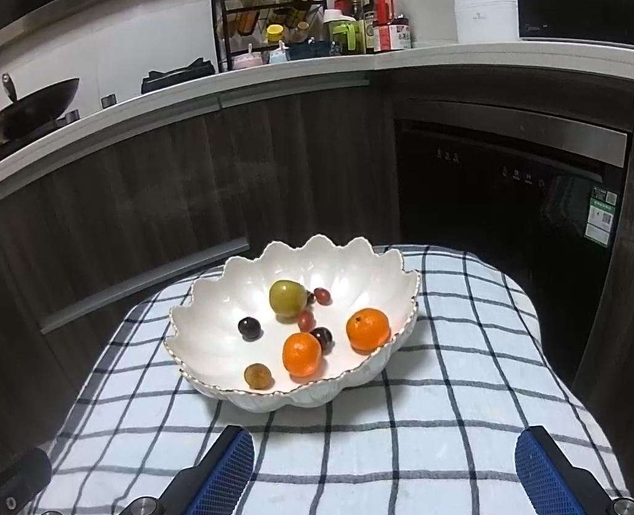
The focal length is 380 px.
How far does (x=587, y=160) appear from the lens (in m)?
0.427

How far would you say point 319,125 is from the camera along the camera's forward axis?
86.0cm

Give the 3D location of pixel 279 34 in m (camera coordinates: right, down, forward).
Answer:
(-0.141, -0.685, 1.012)

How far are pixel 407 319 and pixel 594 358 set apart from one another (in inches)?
16.61

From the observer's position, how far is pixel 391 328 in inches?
15.36

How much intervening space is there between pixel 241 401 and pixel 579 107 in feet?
1.828

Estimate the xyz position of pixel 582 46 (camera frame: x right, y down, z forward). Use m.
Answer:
(0.313, -0.294, 0.339)

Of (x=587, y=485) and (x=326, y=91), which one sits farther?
(x=326, y=91)

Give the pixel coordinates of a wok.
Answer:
(36, 106)

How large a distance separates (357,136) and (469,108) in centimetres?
32.8

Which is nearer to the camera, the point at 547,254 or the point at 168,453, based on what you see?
the point at 168,453

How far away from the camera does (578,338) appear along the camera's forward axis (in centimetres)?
52.1

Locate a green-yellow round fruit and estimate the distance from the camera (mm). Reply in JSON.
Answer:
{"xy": [289, 297], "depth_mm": 448}

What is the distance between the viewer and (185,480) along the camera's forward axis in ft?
0.255

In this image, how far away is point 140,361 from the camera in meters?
0.446

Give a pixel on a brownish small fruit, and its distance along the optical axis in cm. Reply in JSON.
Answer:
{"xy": [258, 376], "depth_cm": 35.7}

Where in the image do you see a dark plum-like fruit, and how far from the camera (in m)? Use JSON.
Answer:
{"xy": [251, 328], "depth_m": 0.438}

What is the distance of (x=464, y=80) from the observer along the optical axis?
0.617 meters

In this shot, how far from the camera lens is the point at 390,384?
13.65 inches

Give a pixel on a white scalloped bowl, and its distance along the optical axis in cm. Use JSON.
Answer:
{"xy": [208, 324], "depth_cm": 44.7}

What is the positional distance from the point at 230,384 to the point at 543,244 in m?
0.530

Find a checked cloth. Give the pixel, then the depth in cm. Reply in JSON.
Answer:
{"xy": [379, 514], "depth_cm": 22.6}

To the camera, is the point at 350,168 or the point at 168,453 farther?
the point at 350,168
